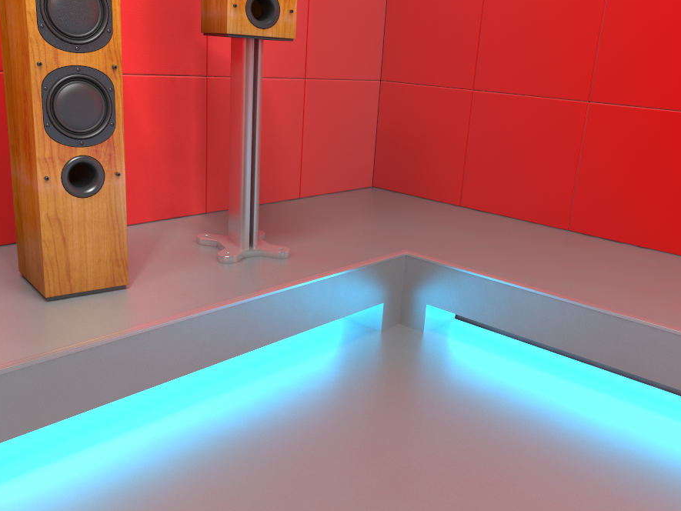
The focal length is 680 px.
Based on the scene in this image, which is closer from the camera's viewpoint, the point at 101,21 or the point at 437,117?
the point at 101,21

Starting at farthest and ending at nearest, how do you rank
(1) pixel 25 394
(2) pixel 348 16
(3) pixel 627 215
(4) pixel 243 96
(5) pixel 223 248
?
(2) pixel 348 16, (3) pixel 627 215, (5) pixel 223 248, (4) pixel 243 96, (1) pixel 25 394

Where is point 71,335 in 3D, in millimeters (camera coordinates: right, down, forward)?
(-575, 171, 1470)

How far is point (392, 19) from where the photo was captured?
121 inches

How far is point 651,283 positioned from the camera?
2.09m

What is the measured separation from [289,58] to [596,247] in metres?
1.38

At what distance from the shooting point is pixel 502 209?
9.41ft

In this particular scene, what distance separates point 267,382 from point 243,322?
20 cm

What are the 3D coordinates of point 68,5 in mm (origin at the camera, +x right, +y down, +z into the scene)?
(-588, -539, 1489)

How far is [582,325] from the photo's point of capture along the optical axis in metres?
1.88

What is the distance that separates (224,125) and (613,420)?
5.46 ft

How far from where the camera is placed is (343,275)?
202cm

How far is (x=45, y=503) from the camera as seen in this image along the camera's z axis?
4.33 feet

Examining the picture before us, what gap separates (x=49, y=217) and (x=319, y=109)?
154cm

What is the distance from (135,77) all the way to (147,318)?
100cm

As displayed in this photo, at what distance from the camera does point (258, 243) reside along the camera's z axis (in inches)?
85.0

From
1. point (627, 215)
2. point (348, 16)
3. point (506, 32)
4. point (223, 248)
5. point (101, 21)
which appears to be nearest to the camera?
point (101, 21)

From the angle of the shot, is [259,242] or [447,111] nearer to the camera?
[259,242]

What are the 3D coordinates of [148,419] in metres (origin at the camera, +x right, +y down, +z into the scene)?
(-0.46, 0.39, 1.63)

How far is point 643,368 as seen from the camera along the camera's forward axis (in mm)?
1782

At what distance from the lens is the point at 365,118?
10.3 feet

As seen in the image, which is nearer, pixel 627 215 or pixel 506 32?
pixel 627 215

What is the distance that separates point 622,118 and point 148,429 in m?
1.94
